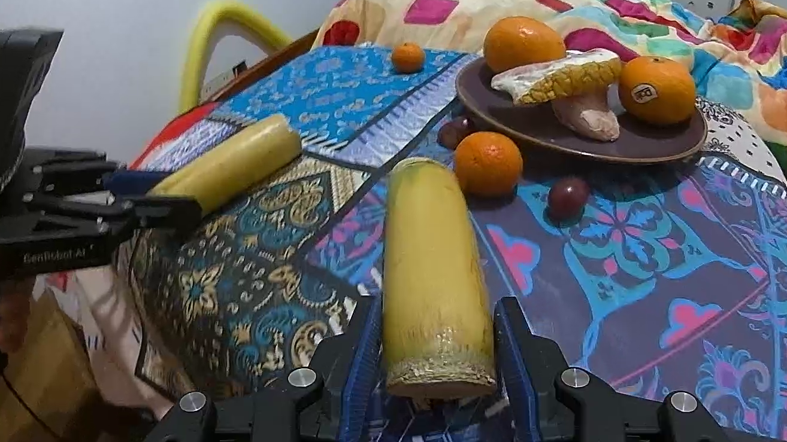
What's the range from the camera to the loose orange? It's roughly 18.3 cm from the lens.
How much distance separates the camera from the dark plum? Roughly 17.5 cm from the viewpoint.
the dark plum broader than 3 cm No
